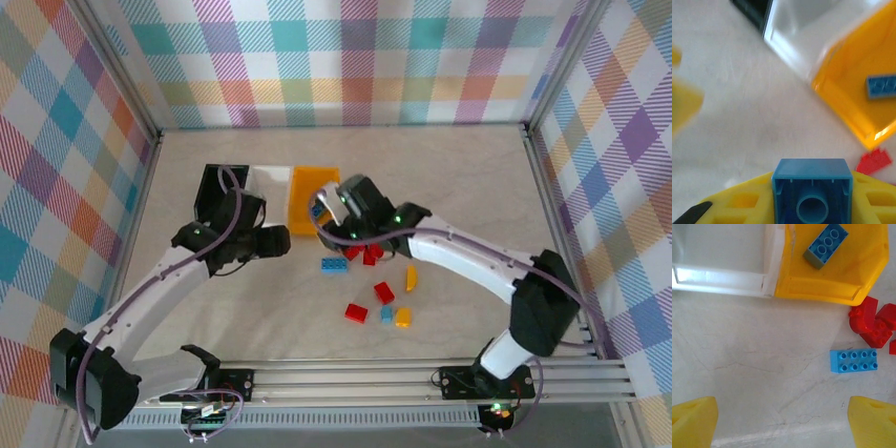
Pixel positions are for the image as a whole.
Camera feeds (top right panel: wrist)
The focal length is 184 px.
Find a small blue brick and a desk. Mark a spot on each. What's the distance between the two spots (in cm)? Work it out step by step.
Small blue brick: at (812, 186), depth ≈ 7.7 cm
Desk: at (745, 107), depth ≈ 30.2 cm
Offset across the image ≈ 11.3 cm
Depth offset = 30.2 − 7.7 = 22.5 cm
Straight-line distance = √(offset across the image² + depth offset²) = √(11.3² + 22.5²) = 25.2 cm
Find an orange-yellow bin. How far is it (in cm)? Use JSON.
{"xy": [842, 96], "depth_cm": 23.7}
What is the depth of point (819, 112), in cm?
28.3
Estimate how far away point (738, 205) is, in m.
0.07
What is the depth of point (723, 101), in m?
0.31
